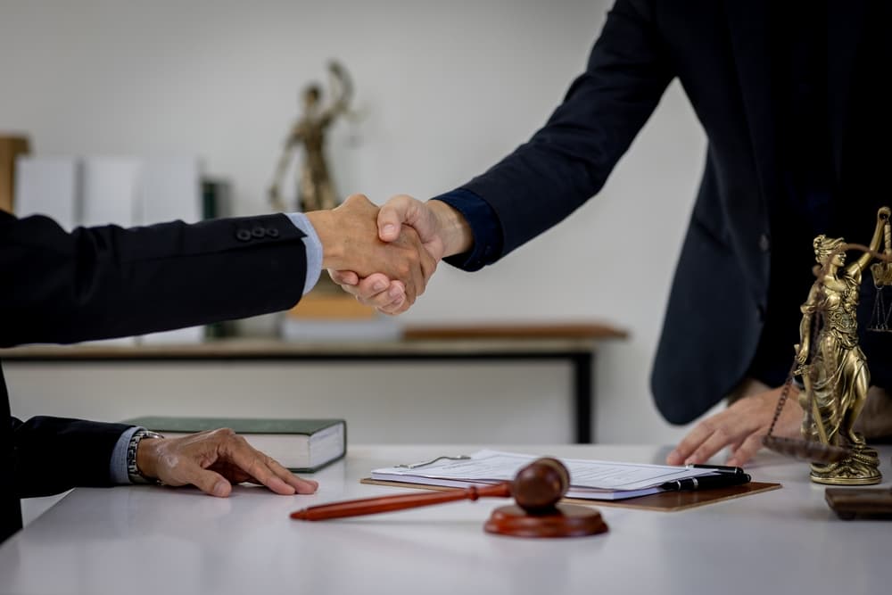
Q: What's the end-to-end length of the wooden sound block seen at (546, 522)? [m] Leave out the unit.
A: 0.08
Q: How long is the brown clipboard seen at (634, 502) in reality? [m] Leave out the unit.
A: 0.31
